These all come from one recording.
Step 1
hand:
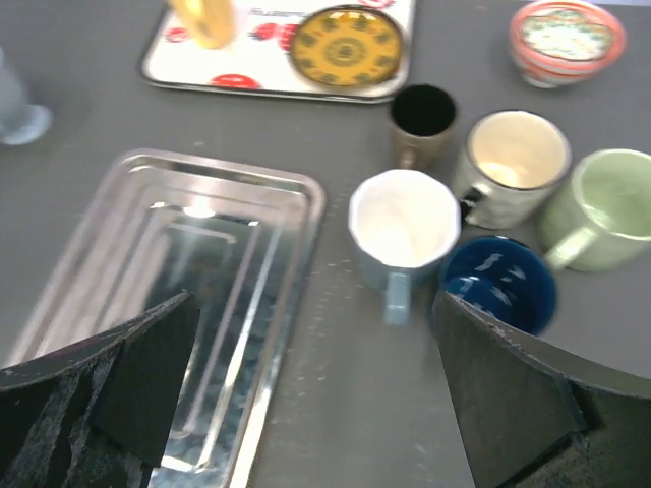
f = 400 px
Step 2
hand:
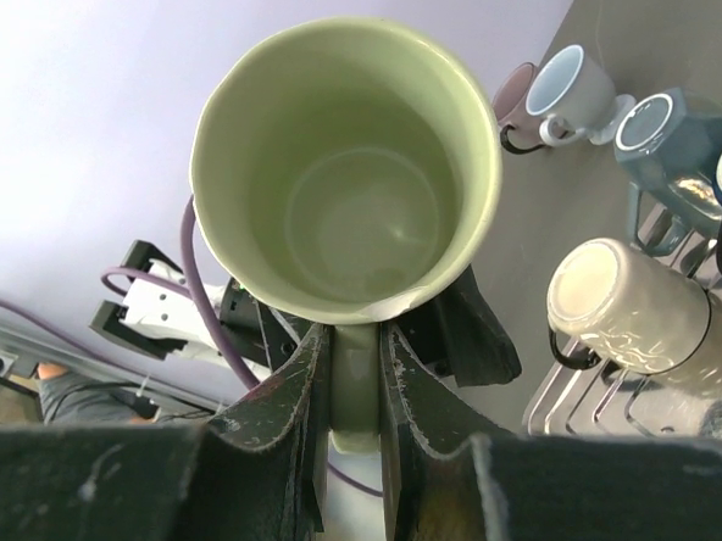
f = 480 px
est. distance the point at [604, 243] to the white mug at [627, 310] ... 0.059 meters
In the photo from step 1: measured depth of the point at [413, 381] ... 0.360 meters
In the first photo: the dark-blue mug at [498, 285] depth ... 0.370 meters
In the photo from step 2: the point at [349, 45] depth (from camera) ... 0.135 meters
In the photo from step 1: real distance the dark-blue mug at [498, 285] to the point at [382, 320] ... 0.113 meters
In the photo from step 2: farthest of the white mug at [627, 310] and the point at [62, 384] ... The point at [62, 384]
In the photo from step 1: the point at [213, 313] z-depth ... 0.397 meters
